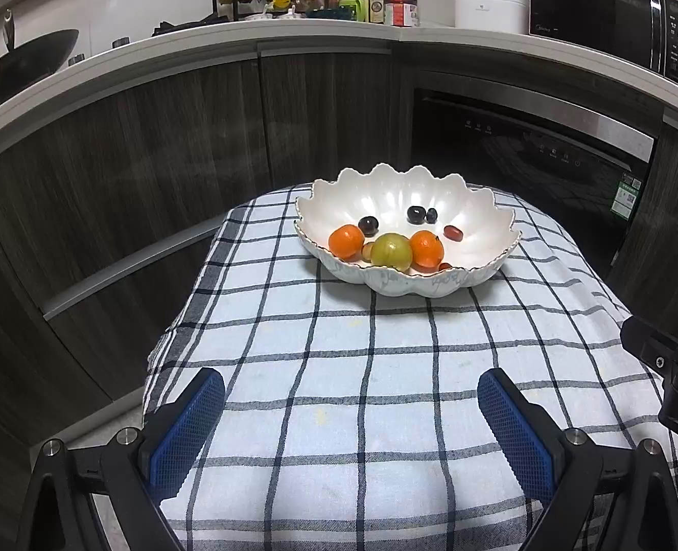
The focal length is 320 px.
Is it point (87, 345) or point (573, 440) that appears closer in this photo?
point (573, 440)

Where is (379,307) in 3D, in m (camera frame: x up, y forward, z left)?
(-0.035, 0.337, -0.044)

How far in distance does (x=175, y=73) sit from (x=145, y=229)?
0.978 feet

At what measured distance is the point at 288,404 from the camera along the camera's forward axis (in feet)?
0.81

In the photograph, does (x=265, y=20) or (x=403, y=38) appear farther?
(x=403, y=38)

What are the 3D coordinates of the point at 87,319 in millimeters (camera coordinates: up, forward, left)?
(-89, 498, 530)

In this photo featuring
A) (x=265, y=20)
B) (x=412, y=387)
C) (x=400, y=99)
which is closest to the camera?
(x=412, y=387)

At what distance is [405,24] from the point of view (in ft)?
2.17

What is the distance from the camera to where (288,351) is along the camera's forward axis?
29.2 centimetres

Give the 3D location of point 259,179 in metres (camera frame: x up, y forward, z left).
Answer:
(0.206, 0.635, 0.170)

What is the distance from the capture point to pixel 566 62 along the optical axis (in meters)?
0.35

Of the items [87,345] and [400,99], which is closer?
[87,345]

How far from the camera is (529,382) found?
0.797 ft

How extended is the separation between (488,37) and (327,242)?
545 millimetres

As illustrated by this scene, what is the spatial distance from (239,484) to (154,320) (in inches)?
21.77

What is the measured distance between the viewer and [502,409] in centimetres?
8.5

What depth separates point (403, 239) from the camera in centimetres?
35.2

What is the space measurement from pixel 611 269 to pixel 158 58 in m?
0.95

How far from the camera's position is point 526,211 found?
1.582 ft

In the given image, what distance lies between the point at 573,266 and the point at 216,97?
0.66 meters

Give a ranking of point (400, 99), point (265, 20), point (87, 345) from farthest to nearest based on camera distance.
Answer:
point (400, 99)
point (87, 345)
point (265, 20)

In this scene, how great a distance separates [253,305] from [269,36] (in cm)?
49.4

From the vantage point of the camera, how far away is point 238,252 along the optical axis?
42.2 centimetres
